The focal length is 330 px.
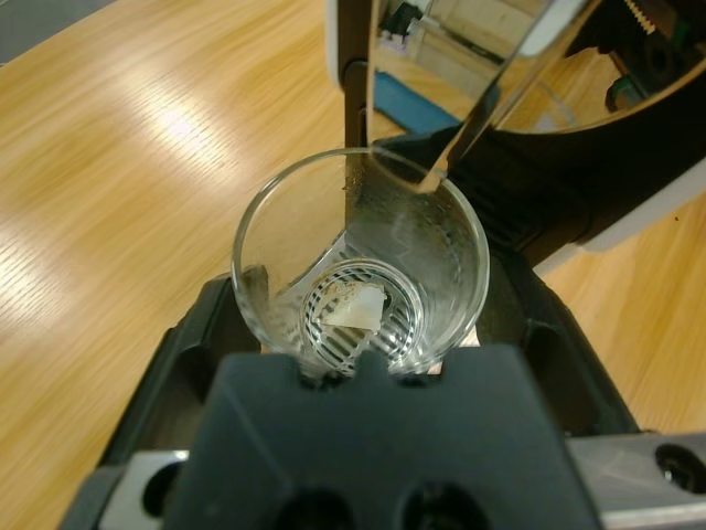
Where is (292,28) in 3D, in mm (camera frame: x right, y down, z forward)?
(-59, -227, 287)

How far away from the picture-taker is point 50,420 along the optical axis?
0.544 feet

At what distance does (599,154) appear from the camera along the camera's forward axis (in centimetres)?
7.4

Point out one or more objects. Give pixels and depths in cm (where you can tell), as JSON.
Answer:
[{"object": "clear glass", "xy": [360, 277]}, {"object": "black drip tray", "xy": [541, 210], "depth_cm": 9.4}]

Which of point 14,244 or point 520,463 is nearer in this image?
point 520,463

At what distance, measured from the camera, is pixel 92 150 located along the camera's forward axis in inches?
8.94

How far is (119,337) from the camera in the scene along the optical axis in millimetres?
183

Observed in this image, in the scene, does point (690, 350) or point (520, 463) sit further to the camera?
point (690, 350)

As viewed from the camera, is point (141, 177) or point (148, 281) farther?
point (141, 177)

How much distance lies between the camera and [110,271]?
0.20 m

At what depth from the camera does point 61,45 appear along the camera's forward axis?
262 mm

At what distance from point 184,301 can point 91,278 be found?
0.06 m

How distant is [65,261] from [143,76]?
6.33 inches

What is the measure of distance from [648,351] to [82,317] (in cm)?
34.1

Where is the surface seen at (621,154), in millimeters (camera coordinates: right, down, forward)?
(57, -29, 70)

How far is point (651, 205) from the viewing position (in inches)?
2.92

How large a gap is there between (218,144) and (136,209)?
7.2 cm

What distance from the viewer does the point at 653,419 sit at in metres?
0.19
